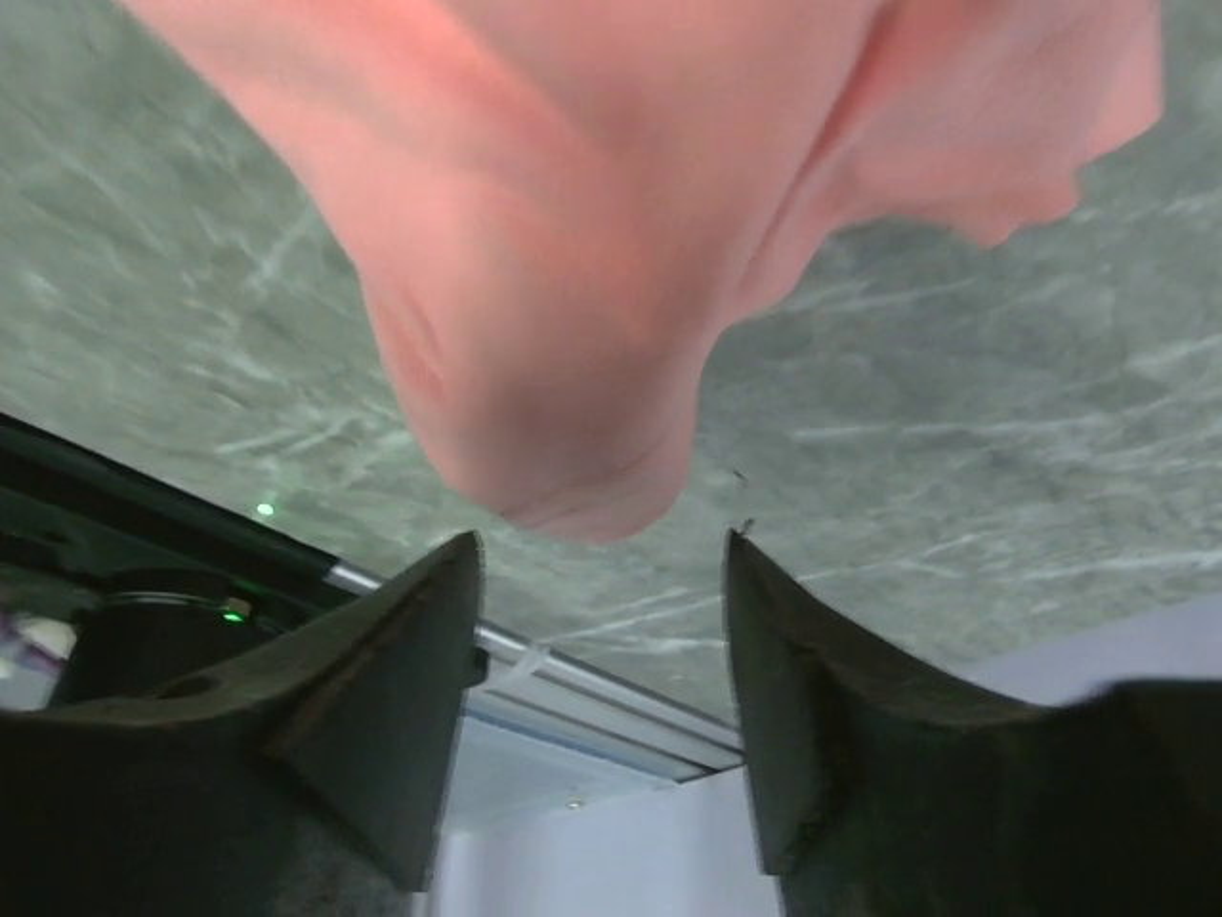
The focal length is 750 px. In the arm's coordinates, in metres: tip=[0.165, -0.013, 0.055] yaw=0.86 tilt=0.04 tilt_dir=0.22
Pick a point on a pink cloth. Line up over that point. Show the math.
Pink cloth: at (562, 190)
Where the gripper would land: (598, 379)
Error right in the image ~ -0.003 m
Error up in the image ~ 0.069 m
Image right, in the arm's axes = (cos(yaw), sin(yaw)) = (cos(0.86), sin(0.86)) = (0.652, 0.758)
Image up, in the arm's axes = (-sin(yaw), cos(yaw)) = (-0.758, 0.652)
Move = error right * image right + error up * image up = -0.003 * (0.652, 0.758) + 0.069 * (-0.758, 0.652) = (-0.054, 0.043) m
Target = tip + move = (0.165, -0.013) + (-0.054, 0.043) = (0.111, 0.030) m
Length of the move = sqrt((-0.054)**2 + 0.043**2) = 0.069 m
Lined up already (within 0.02 m)? 0.069 >= 0.02, so no
